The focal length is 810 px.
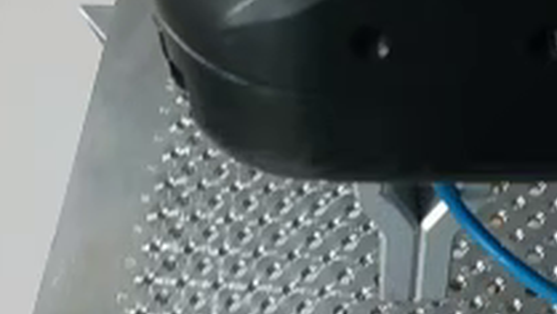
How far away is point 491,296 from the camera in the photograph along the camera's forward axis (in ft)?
1.348

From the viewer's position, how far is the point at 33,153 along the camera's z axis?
1.724ft

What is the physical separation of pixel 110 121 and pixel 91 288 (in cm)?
10.8

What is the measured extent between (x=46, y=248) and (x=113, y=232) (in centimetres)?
4.5

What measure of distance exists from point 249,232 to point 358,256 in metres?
0.065

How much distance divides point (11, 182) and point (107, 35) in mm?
111

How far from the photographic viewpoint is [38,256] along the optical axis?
1.594 feet

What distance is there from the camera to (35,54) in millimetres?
566

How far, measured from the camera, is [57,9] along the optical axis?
1.913 ft

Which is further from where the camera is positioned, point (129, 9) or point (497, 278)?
point (129, 9)

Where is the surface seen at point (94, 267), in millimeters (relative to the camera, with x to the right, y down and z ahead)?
(-104, 63, 466)

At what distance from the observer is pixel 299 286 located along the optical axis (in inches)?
17.15

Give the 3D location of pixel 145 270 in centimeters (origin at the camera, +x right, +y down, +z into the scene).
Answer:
(-7.5, 6.4, 45.9)

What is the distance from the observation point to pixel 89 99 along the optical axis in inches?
21.19

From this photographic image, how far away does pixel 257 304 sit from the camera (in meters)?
0.435

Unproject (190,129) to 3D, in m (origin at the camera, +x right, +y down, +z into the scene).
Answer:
(-0.053, -0.016, 0.498)

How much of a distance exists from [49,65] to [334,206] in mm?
227

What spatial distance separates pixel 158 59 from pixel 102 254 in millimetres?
132

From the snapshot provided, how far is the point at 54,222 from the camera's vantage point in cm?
49.7
